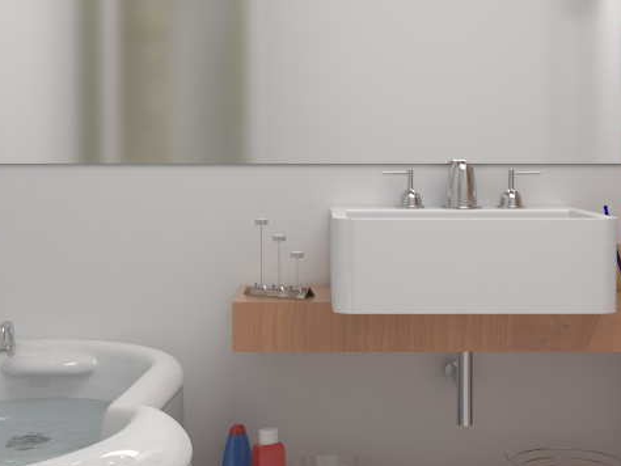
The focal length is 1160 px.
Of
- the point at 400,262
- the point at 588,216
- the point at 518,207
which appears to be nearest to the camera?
the point at 400,262

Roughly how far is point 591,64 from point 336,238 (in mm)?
977

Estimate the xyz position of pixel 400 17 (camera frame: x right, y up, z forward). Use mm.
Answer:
(245, 588, 3141)

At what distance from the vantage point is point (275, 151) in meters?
3.17

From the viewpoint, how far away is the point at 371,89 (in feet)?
10.4

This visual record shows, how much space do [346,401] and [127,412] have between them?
1204mm

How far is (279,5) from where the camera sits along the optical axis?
314cm

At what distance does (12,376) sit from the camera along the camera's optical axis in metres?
3.08

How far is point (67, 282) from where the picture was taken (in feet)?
10.5

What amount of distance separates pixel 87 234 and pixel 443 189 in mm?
986

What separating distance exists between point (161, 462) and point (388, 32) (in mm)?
1719

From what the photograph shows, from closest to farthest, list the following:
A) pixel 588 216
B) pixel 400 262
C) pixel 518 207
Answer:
1. pixel 400 262
2. pixel 588 216
3. pixel 518 207

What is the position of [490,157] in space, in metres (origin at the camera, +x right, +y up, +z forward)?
(0.49, 0.21, 3.17)

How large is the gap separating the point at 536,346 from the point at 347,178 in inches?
27.7

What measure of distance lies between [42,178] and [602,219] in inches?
59.3

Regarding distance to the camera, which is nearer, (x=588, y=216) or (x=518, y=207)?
(x=588, y=216)

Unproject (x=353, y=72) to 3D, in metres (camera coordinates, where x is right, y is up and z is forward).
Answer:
(0.12, 0.44, 3.15)

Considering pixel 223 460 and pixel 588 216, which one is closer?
pixel 588 216

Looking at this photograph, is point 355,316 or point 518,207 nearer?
point 355,316

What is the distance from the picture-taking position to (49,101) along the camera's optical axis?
3.16 meters

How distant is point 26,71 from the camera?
3156 mm

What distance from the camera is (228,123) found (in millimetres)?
3164

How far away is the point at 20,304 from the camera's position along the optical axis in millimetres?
3211
